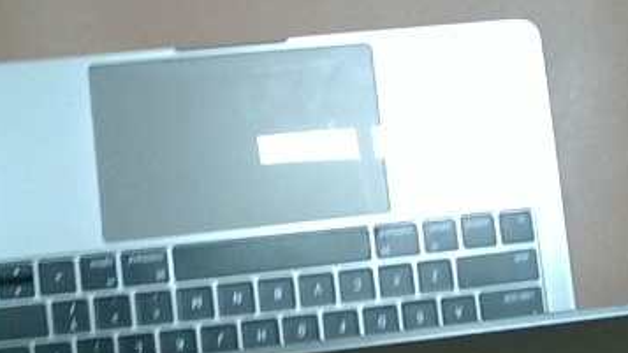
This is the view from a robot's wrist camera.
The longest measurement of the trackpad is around 133 millimeters.
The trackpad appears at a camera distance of 323 millimeters.
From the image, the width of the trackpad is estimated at 83 millimeters.
